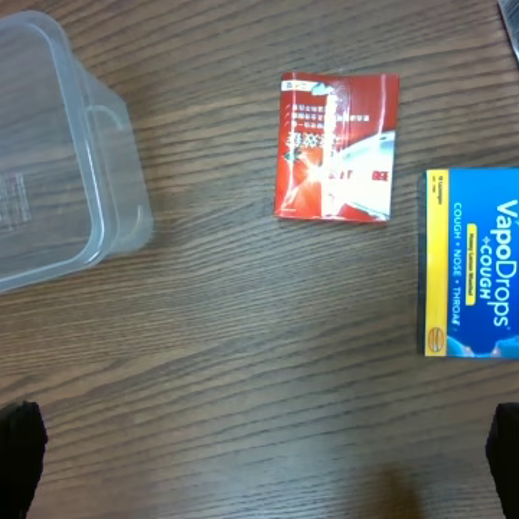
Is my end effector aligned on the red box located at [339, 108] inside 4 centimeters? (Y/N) N
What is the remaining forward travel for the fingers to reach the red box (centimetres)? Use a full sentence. Ignoring sideways offset, the red box is ahead of the fingertips along the approach axis by 21.9 centimeters.
